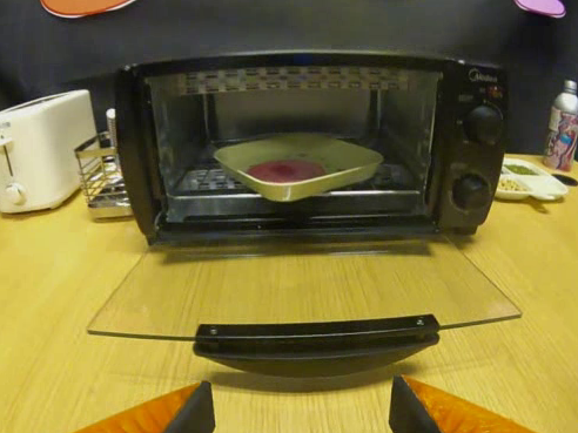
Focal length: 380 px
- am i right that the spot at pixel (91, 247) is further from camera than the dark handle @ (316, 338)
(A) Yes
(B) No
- A
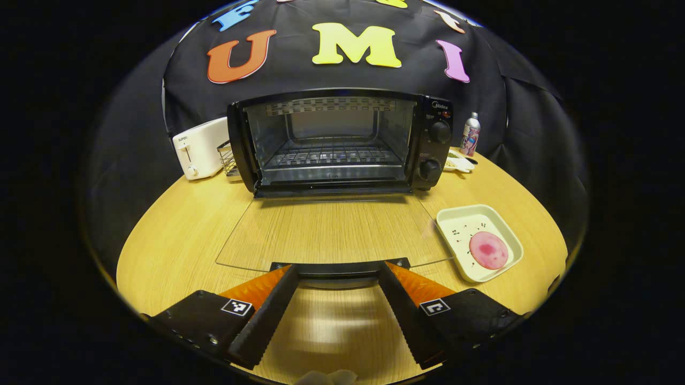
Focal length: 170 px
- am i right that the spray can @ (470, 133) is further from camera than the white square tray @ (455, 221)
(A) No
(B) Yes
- B
